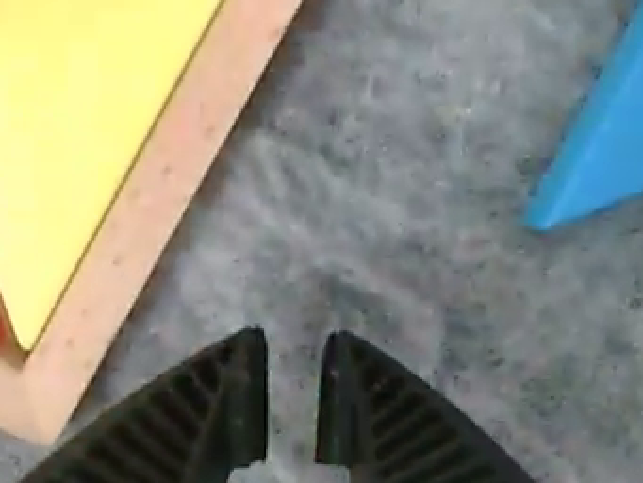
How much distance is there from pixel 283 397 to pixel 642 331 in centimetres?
6.1

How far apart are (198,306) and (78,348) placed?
0.020 meters

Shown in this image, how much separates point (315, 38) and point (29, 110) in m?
0.044

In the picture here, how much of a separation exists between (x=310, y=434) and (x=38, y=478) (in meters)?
0.056

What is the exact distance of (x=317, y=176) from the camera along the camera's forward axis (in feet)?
0.441

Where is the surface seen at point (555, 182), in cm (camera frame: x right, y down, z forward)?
(3.6, -0.9, 13.1)

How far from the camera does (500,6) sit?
13.1 cm

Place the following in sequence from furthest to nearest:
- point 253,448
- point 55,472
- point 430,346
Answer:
point 430,346 > point 253,448 > point 55,472

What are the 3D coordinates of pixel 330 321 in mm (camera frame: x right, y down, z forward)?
(2, 13, 139)

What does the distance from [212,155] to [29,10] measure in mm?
32

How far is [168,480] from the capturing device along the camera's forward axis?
9.8 cm

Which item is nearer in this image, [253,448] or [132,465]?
[132,465]

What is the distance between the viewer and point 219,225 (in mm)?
135

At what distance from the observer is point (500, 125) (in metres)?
0.134

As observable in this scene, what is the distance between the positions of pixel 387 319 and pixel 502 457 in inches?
1.63

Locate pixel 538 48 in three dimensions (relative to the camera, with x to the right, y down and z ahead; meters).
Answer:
(0.034, -0.030, 0.132)

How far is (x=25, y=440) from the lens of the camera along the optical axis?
0.461 feet

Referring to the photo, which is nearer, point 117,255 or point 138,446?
point 138,446

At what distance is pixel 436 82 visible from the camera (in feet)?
0.437

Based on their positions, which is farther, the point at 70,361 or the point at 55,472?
the point at 70,361

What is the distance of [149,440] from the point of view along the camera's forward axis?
10.3cm

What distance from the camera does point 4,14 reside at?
11.9 cm

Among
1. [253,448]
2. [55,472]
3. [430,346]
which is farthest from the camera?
[430,346]
